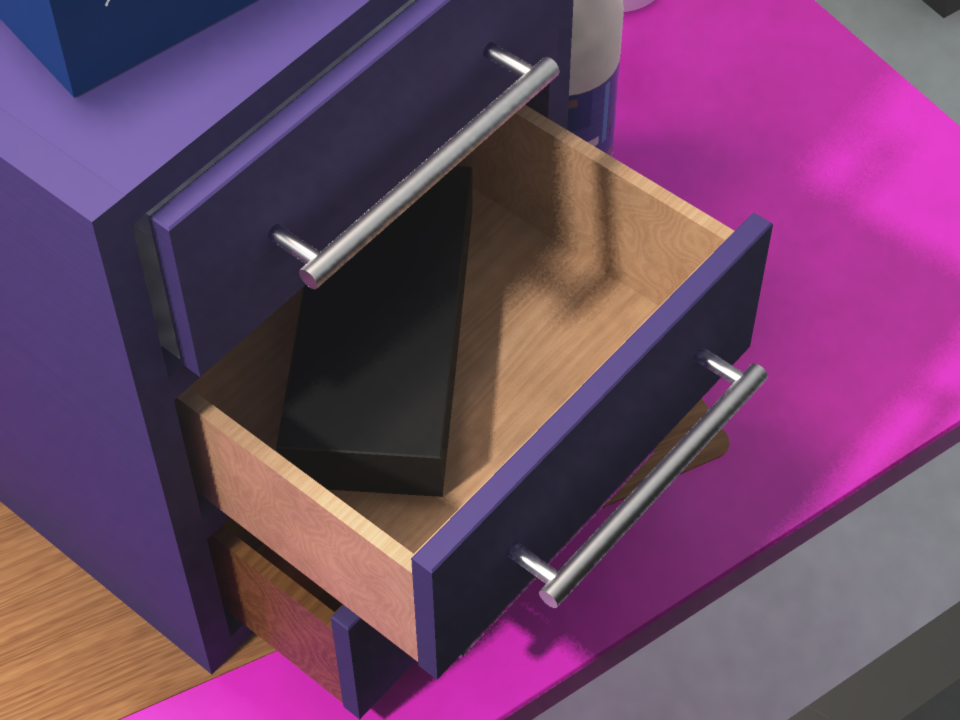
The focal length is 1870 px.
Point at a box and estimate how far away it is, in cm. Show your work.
Location: (383, 354)
Endpoints: (298, 317), (459, 334)
Apparent span = sqrt((459 - 298)^2 + (334 - 317)^2) = 162 px
Physical span: about 8.4 cm
Depth = focal length * physical span / apparent span = 1870 * 8.4 / 162 = 97.0 cm
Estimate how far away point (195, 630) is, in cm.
102.0
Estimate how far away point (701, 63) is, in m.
1.340
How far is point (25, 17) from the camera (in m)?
0.773
